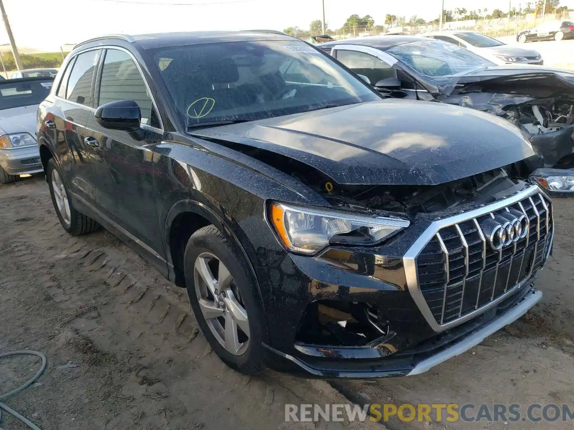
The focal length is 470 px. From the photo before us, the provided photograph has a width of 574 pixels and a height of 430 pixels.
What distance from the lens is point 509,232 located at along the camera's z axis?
2.10 metres

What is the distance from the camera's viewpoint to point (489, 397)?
233cm

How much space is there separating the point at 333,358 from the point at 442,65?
5.60 m

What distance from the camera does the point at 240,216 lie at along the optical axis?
217 centimetres

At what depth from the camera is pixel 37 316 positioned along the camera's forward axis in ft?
11.7

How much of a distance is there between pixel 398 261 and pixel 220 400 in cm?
128

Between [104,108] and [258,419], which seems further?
[104,108]

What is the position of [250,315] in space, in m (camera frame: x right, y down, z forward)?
(-0.17, 0.47, 2.22)

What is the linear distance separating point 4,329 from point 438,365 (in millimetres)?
2992

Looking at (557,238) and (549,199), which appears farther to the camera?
(557,238)

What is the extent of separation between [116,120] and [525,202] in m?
2.32

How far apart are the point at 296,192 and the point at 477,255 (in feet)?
2.69

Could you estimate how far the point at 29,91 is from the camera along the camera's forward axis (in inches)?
343

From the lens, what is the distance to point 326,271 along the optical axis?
1944 mm

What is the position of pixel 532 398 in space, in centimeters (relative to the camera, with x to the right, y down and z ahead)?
(120, 90, 230)

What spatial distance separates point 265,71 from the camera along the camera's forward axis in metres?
3.22

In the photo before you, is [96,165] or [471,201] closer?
[471,201]

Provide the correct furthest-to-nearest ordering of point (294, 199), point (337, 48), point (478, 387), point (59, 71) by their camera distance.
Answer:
point (337, 48) > point (59, 71) > point (478, 387) > point (294, 199)

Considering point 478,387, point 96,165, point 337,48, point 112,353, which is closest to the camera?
point 478,387

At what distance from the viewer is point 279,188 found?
6.81ft

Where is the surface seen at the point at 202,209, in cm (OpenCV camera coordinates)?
(-44, -3, 243)

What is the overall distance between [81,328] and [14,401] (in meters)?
0.73

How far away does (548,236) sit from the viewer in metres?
2.46
